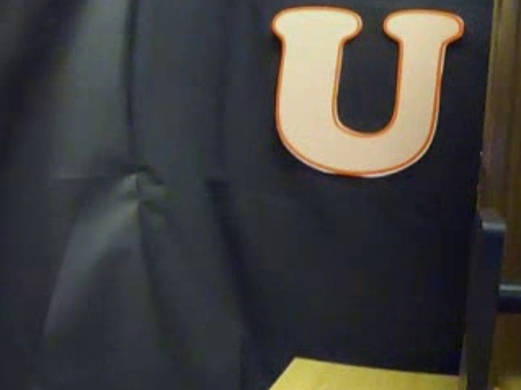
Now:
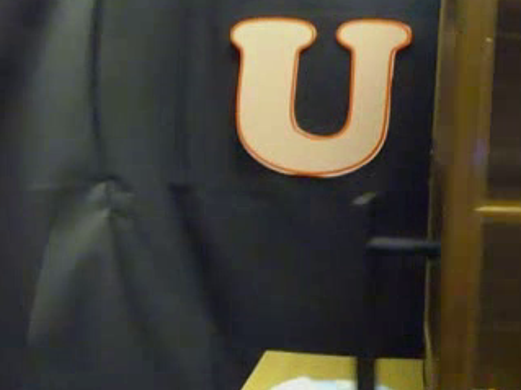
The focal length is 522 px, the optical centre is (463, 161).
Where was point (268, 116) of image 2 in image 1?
[309, 110]
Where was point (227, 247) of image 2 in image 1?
[263, 248]
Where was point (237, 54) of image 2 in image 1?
[278, 44]
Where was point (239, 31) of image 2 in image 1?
[280, 20]
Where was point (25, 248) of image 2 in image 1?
[45, 240]
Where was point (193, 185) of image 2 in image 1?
[231, 181]
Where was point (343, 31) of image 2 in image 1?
[391, 22]
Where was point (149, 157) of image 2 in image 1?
[184, 151]
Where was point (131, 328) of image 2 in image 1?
[156, 327]
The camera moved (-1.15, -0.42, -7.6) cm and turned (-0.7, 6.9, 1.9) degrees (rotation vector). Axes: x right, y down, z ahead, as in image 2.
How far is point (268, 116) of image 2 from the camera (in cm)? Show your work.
Same point in image 1: (309, 110)
Lens distortion: too large to triangulate
Depth by eye ≈ 88.2 cm
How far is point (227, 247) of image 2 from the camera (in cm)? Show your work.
Same point in image 1: (263, 248)
Lens distortion: too large to triangulate
Depth by eye ≈ 92.9 cm
